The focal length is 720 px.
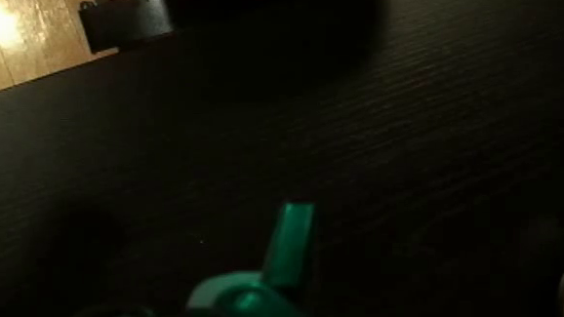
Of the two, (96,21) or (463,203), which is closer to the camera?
(463,203)

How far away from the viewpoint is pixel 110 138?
23.38 inches

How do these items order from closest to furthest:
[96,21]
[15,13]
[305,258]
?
1. [305,258]
2. [96,21]
3. [15,13]

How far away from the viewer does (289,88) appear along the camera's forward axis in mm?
604

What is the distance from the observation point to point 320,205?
24.15 inches

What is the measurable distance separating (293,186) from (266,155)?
0.035m

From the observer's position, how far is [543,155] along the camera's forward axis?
62.8 cm

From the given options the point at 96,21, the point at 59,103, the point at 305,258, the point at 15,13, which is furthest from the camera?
the point at 15,13

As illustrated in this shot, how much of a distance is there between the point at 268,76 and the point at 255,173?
0.082m

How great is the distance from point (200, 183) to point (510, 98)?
28.1 cm

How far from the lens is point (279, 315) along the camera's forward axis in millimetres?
114

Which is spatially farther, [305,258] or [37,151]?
[37,151]

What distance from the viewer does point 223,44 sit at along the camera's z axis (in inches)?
23.52

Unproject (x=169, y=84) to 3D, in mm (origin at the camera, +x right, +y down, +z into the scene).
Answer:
(-90, -60, 596)

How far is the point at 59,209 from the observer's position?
1.948ft

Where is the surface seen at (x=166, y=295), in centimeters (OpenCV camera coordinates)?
(-9.4, 11.3, 60.6)

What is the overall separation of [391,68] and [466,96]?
0.072 metres

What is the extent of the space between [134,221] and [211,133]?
95 millimetres

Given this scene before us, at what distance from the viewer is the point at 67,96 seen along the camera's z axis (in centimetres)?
58.9

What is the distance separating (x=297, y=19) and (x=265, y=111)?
0.268 feet

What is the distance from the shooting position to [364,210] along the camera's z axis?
0.617m

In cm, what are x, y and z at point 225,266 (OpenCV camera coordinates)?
(-4.6, 9.1, 60.8)

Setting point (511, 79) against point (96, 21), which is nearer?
point (511, 79)
